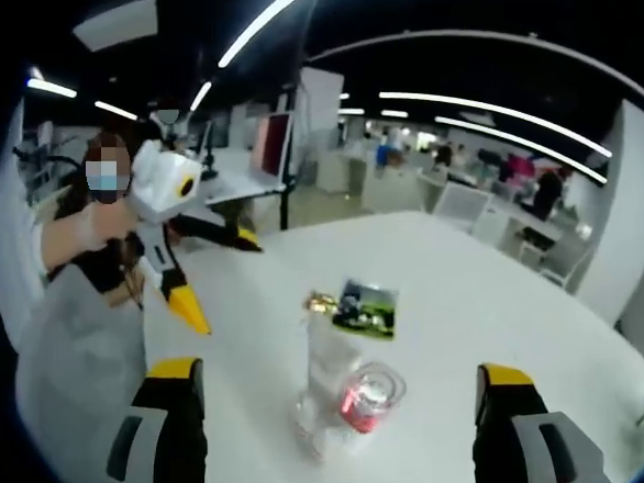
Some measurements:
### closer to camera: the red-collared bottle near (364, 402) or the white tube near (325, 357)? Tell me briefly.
Pretty sure it's the red-collared bottle.

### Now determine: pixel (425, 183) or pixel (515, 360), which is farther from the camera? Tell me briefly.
Pixel (425, 183) is farther.

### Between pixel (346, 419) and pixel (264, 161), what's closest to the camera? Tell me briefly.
Pixel (346, 419).

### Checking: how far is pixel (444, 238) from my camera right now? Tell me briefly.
835 mm.

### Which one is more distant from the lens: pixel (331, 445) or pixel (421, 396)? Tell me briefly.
Pixel (421, 396) is the farther one.

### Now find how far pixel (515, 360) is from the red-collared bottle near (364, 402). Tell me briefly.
Straight line: 416 mm.

